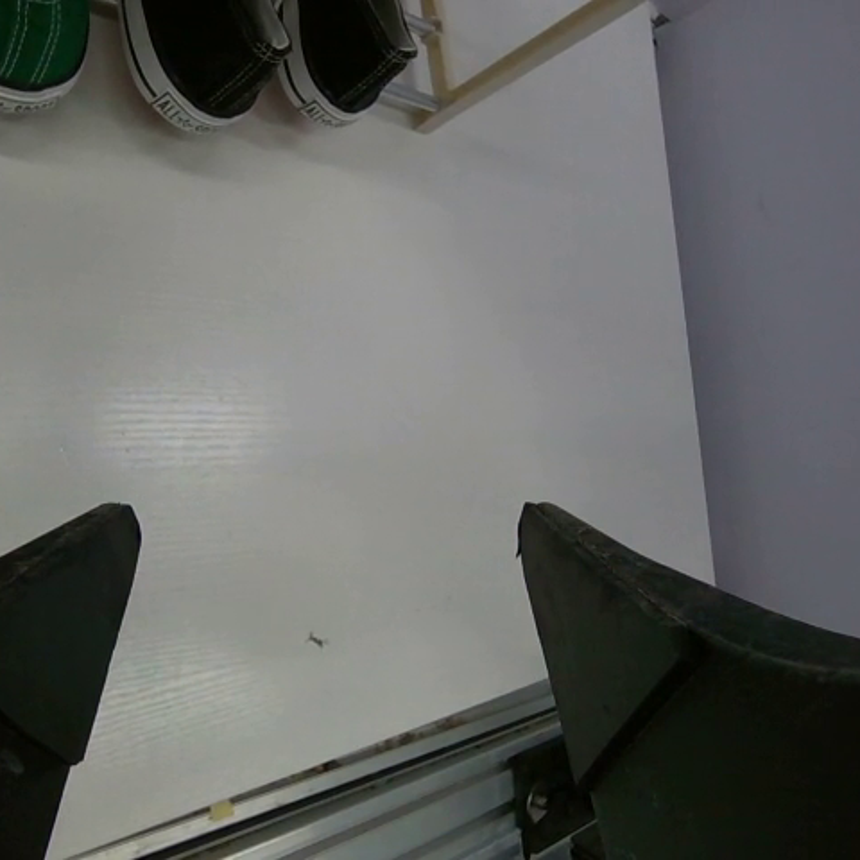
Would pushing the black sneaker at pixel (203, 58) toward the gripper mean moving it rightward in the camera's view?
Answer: yes
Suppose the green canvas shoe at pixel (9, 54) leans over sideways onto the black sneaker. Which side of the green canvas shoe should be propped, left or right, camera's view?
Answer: right
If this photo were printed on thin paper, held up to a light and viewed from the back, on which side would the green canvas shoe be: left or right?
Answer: right
